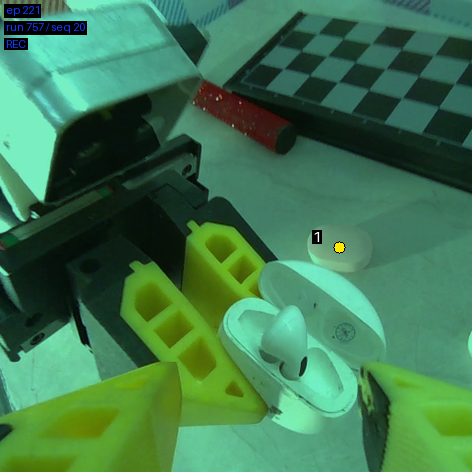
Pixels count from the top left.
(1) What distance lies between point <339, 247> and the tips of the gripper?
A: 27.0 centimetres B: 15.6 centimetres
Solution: A
